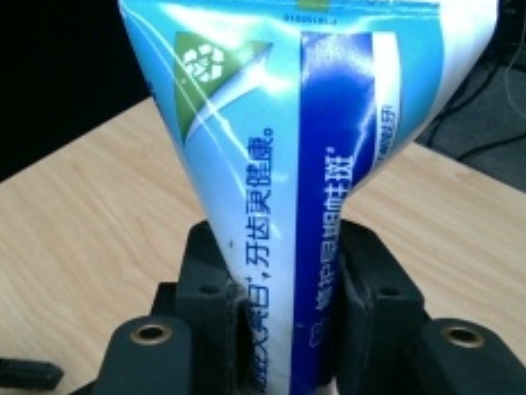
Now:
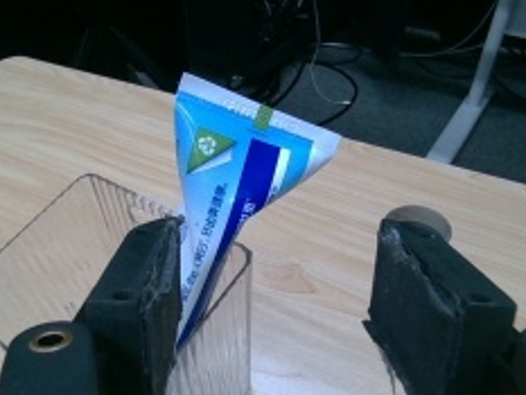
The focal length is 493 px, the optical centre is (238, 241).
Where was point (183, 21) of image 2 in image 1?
hidden
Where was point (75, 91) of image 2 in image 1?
hidden
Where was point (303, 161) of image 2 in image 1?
moved
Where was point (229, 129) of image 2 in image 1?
moved
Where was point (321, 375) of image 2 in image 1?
out of view
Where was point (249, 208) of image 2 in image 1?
moved
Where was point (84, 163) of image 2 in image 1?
hidden
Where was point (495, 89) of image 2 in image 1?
out of view
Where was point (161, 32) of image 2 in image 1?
hidden
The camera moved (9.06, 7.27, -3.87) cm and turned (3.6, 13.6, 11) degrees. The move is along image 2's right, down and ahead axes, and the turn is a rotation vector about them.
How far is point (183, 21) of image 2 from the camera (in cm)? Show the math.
Same point in image 1: hidden, so can't triangulate
Depth ≈ 146.5 cm
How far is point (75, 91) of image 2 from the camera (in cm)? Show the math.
Same point in image 1: hidden, so can't triangulate
Depth ≈ 55.2 cm
